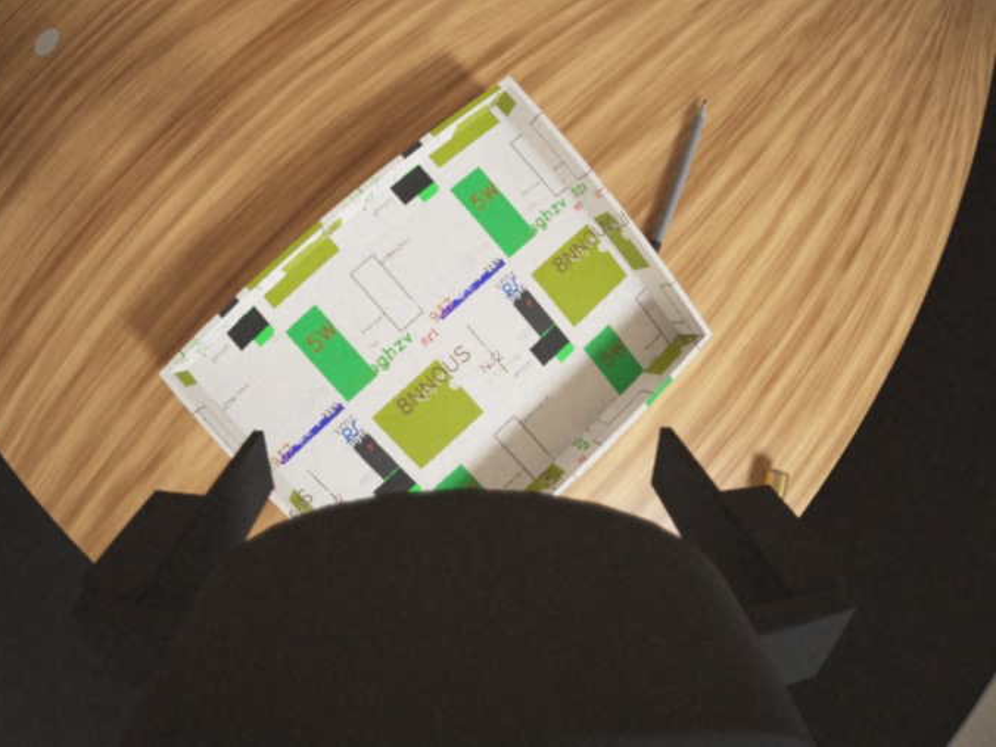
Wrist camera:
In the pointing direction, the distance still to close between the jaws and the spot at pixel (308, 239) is 10.8 centimeters.
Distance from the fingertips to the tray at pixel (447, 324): 13.4 centimeters.
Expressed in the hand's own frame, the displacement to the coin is 25.5 centimeters left, 18.3 centimeters up and 14.2 centimeters forward.
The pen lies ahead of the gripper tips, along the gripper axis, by 17.6 centimeters.
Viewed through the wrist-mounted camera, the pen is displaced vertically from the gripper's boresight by 7.4 centimeters up.
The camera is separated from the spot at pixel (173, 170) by 22.7 centimeters.
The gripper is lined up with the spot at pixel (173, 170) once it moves 15.0 centimeters left and 8.3 centimeters up.
